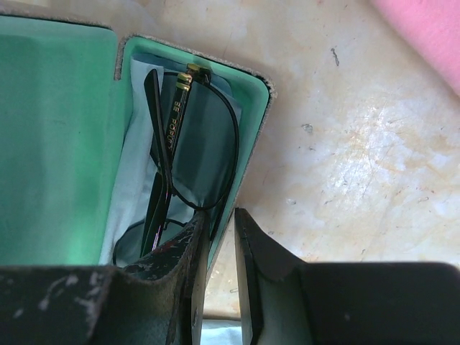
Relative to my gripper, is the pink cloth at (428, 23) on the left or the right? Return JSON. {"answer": "right"}
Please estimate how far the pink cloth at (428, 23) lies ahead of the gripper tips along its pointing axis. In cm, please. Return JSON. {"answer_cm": 1.5}
